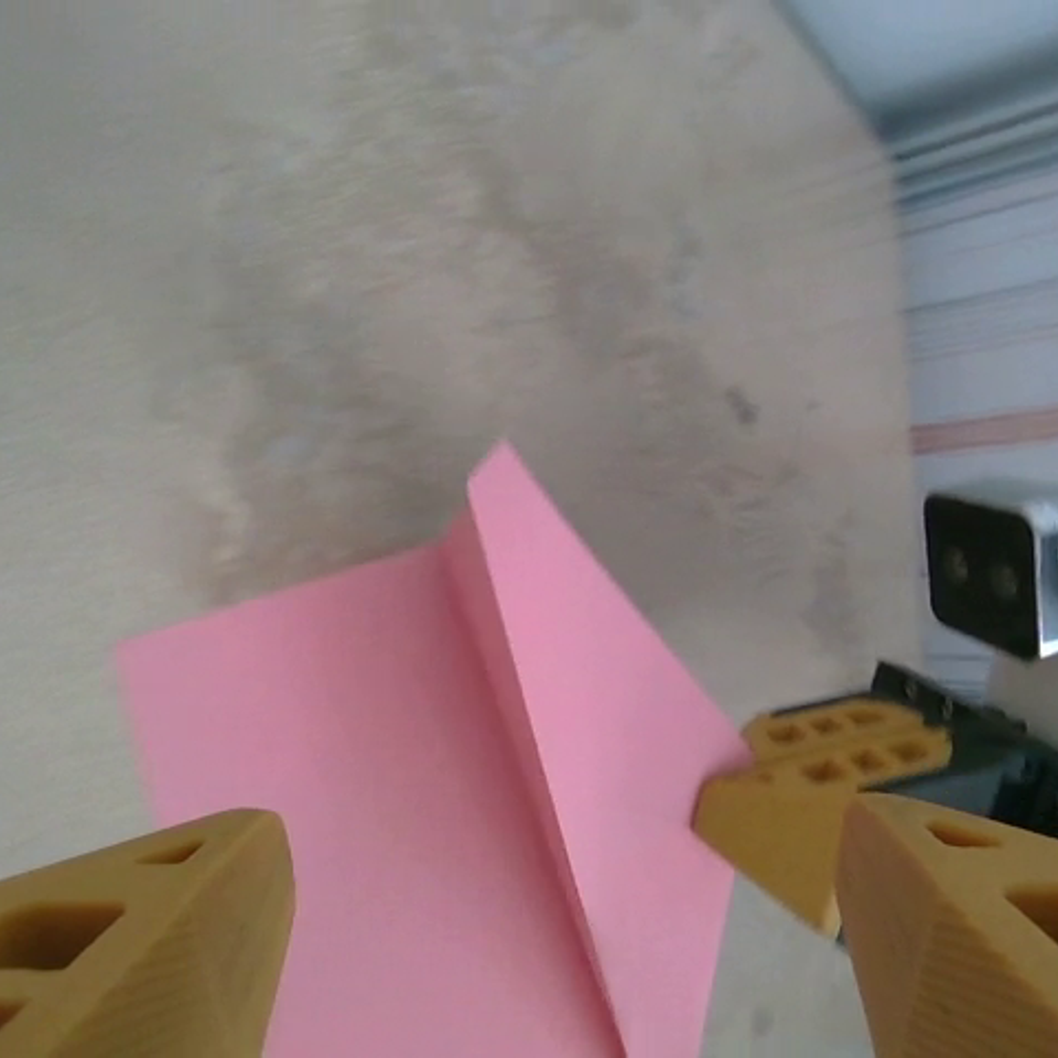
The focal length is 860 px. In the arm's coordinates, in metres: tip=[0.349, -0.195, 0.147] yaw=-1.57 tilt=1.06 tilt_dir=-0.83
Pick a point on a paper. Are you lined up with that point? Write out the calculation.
Paper: at (362, 752)
Spot straight below the gripper: (28, 756)
Error right in the picture ≈ 0.081 m
Error up in the picture ≈ -0.004 m
Picture right, in the arm's axes = (cos(yaw), sin(yaw)) = (cos(-1.57), sin(-1.57)) = (0.001, -1.000)
Picture up, in the arm's axes = (-sin(yaw), cos(yaw)) = (1.000, 0.001)
Move = error right · picture right + error up · picture up = 0.081 · (0.001, -1.000) + (-0.004) · (1.000, 0.001) = (-0.004, -0.081) m
Goal = tip + move = (0.349, -0.195) + (-0.004, -0.081) = (0.345, -0.276) m
Length of the move = √((-0.004)² + (-0.081)²) = 0.081 m
Lined up (within 0.02 m)? 0.081 ≥ 0.02, so no
